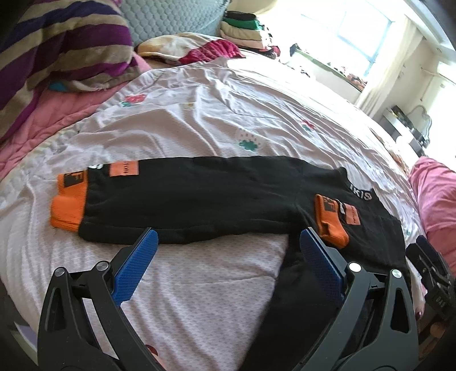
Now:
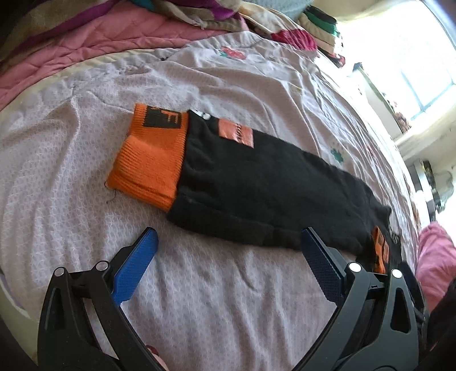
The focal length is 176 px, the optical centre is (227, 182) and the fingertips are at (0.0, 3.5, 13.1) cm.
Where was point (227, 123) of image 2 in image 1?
[116, 165]
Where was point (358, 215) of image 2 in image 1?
[273, 192]
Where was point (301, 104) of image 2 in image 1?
[195, 117]
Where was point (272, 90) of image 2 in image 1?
[159, 118]
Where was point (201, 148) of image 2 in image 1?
[97, 189]
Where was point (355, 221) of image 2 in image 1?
[267, 201]
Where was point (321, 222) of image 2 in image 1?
[216, 215]
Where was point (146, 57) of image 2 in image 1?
[68, 134]
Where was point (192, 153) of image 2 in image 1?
[90, 194]
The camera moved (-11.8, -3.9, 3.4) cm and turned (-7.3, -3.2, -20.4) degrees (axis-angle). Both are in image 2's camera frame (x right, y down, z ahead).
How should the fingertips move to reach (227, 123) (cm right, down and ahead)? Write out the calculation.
Match in image 1: (116, 165)
Lens distortion: too large to triangulate
Estimated depth ≈ 17.4 cm
Right of the camera ≈ 0.0 cm
Down from the camera ≈ -6.0 cm
Offset = (right, down, depth) − fingertips = (0.0, -6.0, 17.4) − (0.0, 3.5, 13.1) = (0.0, -9.5, 4.3) cm
Between the fingers? no
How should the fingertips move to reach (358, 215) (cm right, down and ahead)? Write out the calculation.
Match in image 1: (273, 192)
Lens distortion: too large to triangulate
Estimated depth ≈ 20.7 cm
Right of the camera ≈ 19.6 cm
Down from the camera ≈ 4.9 cm
Offset = (right, down, depth) − fingertips = (19.6, 4.9, 20.7) − (0.0, 3.5, 13.1) = (19.6, 1.4, 7.6) cm
Between the fingers? no
